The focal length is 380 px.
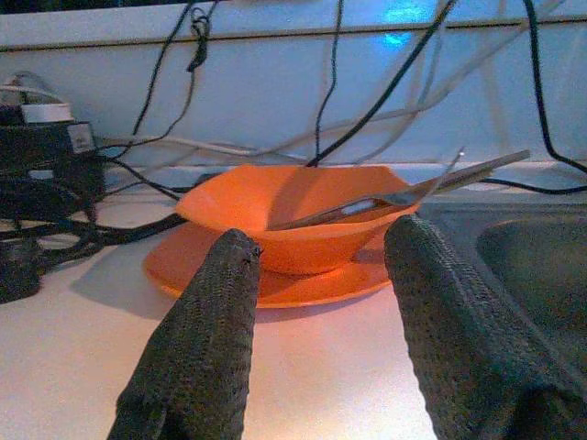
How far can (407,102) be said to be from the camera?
1.445 feet

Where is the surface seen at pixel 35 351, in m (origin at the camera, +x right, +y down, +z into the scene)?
(-0.157, 0.080, 0.222)

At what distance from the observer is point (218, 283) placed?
76mm

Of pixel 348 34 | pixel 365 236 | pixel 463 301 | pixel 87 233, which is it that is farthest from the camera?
pixel 348 34

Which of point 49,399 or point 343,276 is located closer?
point 49,399

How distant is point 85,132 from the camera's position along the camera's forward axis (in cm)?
45.0

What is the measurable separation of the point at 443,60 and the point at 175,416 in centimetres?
45.7

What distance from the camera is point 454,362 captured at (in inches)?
2.54

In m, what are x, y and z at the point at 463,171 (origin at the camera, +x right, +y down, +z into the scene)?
(0.118, -0.033, 0.259)

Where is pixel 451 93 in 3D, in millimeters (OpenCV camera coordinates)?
(184, -148, 433)

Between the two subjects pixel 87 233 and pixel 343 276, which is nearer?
pixel 343 276

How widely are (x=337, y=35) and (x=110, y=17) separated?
0.275m

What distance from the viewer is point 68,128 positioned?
43.3 cm

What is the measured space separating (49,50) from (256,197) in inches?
14.60

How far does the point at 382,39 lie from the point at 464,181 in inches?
9.20

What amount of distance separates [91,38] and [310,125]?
11.55 inches

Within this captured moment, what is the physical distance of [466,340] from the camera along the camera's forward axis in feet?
0.201

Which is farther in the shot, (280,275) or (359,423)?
(280,275)

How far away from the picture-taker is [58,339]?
23.2 cm

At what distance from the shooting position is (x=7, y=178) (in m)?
0.401

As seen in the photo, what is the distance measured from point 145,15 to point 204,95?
0.364ft

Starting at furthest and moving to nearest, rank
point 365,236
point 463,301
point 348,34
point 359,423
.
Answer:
point 348,34 > point 365,236 > point 359,423 > point 463,301

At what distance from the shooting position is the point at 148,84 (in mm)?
475
